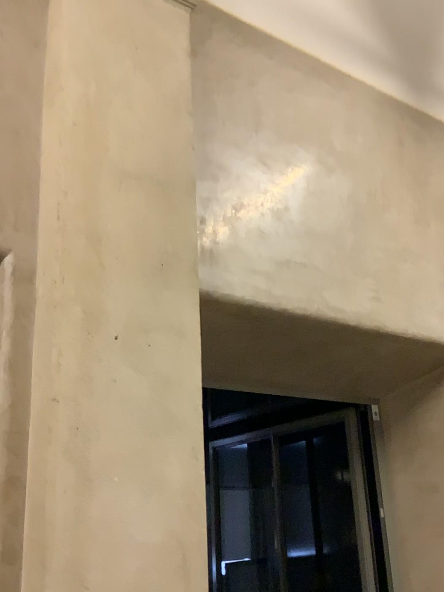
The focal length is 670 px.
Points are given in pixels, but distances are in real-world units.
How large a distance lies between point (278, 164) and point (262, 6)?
0.92 m

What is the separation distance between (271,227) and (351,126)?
0.97 m

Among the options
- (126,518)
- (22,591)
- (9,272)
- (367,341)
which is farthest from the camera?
(367,341)

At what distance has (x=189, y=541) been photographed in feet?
6.77

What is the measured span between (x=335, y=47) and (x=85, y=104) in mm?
1891

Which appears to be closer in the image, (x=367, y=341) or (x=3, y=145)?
(x=3, y=145)

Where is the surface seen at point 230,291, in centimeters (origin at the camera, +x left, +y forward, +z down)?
(-4, 280, -2)

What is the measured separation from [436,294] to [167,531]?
2.20 m

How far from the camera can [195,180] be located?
2870 mm

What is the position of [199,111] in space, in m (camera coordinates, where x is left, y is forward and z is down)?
(0.10, 3.03, -0.82)

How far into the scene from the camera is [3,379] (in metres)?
2.16

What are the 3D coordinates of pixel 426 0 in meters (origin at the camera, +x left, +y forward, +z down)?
(-1.41, 4.66, -2.03)

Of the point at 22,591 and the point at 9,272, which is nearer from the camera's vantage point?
the point at 22,591

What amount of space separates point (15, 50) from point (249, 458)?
3.05 meters

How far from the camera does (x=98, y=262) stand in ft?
7.40

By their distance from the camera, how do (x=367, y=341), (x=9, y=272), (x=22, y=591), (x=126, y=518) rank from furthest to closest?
(x=367, y=341) → (x=9, y=272) → (x=126, y=518) → (x=22, y=591)

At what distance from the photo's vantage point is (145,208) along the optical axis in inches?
95.5

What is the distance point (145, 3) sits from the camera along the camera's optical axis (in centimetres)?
275

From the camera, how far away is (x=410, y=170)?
386 cm

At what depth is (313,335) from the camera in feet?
10.3

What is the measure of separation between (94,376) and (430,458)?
229cm

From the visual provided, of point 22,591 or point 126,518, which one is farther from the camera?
point 126,518

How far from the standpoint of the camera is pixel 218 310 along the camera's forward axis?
9.17ft
